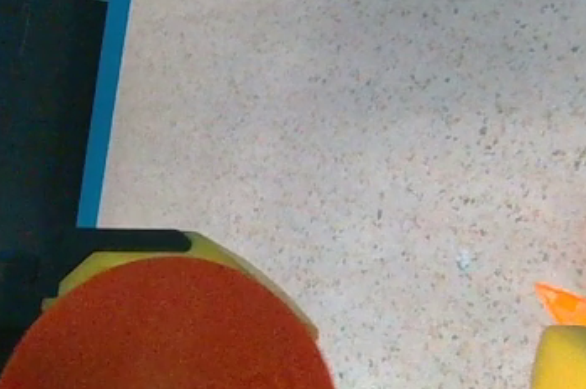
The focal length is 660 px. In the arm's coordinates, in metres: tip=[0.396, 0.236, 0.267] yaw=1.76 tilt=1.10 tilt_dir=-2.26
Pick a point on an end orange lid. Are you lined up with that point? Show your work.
End orange lid: at (167, 388)
Going straight down, the gripper lands at: (252, 361)
Offset right in the image: about -0.005 m
Offset up in the image: about -0.003 m
Image right, in the arm's axes = (cos(yaw), sin(yaw)) = (cos(1.76), sin(1.76)) = (-0.188, 0.982)
Image up, in the arm's axes = (-sin(yaw), cos(yaw)) = (-0.982, -0.188)
Move = offset right * image right + offset up * image up = -0.005 * (-0.188, 0.982) + (-0.003) * (-0.982, -0.188) = (0.004, -0.004) m
New position = tip + move = (0.396, 0.236) + (0.004, -0.004) = (0.400, 0.232) m
Length of the move = sqrt(0.004^2 + (-0.004)^2) = 0.006 m
Lined up (within 0.02 m)? 0.006 < 0.02, so yes
